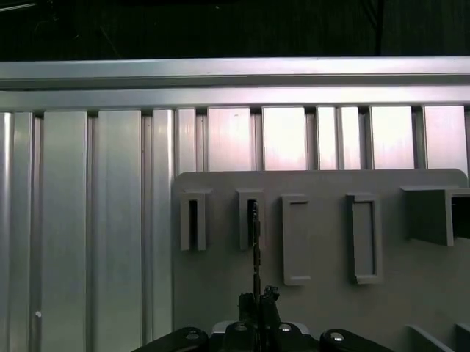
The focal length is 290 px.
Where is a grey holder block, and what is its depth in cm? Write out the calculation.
Position in the image: (364, 214)
Endpoints: (363, 193), (366, 283)
Size in pixels = sqrt((366 - 363)**2 + (283 - 193)**2) = 90 px
True size ~ 5.8 cm
Depth = focal length * true size / size in pixels = 290 * 5.8 / 90 = 18.7 cm
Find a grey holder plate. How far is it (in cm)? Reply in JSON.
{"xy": [346, 264], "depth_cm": 20.0}
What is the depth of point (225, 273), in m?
0.198
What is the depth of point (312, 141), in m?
0.211
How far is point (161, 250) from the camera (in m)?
0.203
